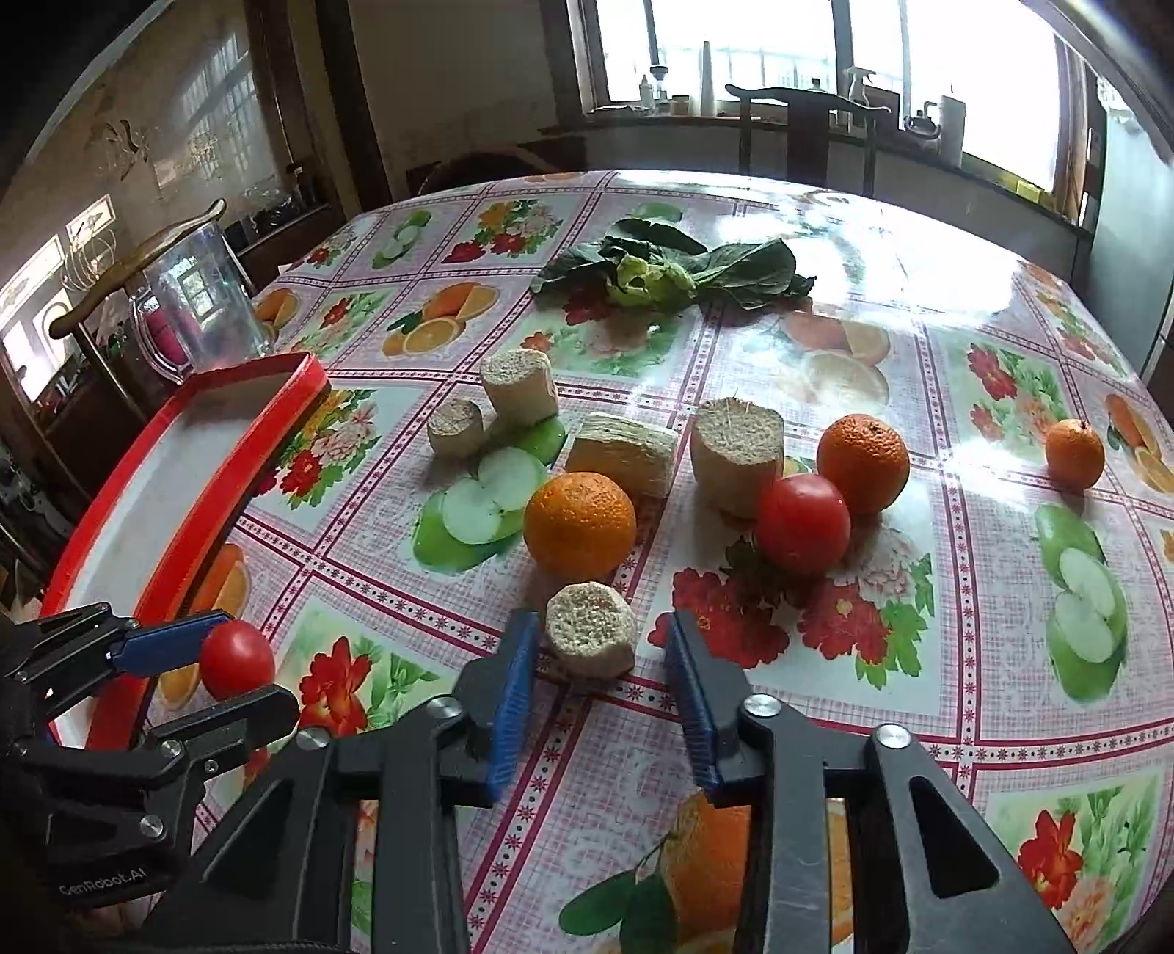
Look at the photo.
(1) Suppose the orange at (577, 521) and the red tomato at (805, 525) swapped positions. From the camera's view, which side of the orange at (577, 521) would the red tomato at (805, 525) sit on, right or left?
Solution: Left.
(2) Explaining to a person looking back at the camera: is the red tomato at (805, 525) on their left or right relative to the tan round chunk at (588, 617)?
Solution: Left.
